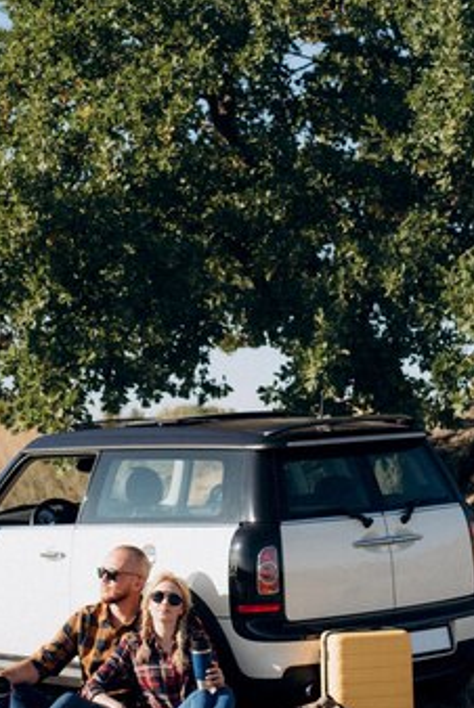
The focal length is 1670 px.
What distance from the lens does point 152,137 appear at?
1637cm

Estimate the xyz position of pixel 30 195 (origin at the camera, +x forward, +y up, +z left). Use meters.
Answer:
(15.42, 1.46, 1.91)

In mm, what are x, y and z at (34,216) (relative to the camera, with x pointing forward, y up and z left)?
(15297, 1260, 1856)

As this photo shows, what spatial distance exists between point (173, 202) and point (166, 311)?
1.20 metres

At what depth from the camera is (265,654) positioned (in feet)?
30.8

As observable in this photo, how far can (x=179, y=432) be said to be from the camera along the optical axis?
10159mm

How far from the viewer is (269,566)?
9389mm

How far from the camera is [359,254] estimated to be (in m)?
16.1

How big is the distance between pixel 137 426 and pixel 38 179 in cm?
549

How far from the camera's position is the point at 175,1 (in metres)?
16.9

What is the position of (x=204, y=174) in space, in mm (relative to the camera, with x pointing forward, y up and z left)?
(16870, 1814, 329)

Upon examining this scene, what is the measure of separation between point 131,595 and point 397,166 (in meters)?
8.30

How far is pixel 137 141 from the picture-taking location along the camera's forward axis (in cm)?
1629

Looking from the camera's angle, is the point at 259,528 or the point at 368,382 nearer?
the point at 259,528

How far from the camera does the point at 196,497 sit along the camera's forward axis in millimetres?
10094

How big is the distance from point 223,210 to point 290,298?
1.11 metres

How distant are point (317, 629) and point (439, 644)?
2.86 ft

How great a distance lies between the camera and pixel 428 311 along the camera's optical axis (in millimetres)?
15783

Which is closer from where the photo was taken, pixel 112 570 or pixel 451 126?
pixel 112 570

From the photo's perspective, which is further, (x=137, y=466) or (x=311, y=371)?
(x=311, y=371)

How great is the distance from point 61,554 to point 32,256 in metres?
5.75
